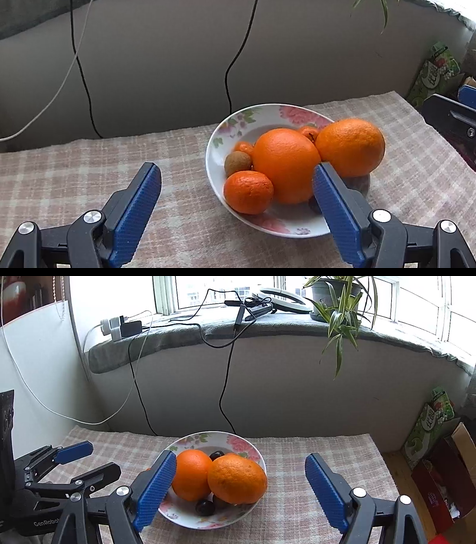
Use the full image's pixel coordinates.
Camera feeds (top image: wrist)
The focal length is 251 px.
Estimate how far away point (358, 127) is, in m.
0.212
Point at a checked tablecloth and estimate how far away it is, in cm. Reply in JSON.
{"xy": [37, 195], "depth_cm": 20.0}
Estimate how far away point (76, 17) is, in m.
0.292
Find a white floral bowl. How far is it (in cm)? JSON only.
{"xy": [241, 120], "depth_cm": 29.9}
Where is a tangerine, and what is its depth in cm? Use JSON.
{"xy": [248, 191], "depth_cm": 18.4}
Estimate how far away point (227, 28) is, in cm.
39.7
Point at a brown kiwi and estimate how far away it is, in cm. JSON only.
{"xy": [237, 162], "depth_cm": 23.0}
